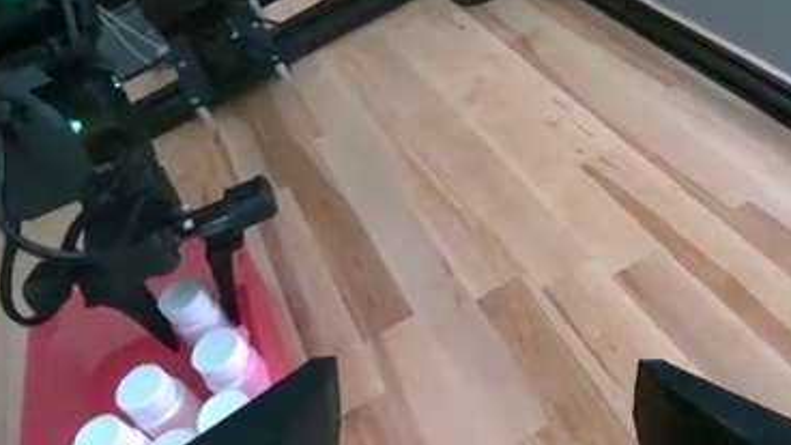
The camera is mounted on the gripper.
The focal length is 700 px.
### How big is the gap between the gripper tips and the bottle cap at (220, 357)?
1. 80.6 centimetres
2. 8.9 centimetres
3. 18.5 centimetres
4. 38.7 centimetres
4. 38.7 centimetres

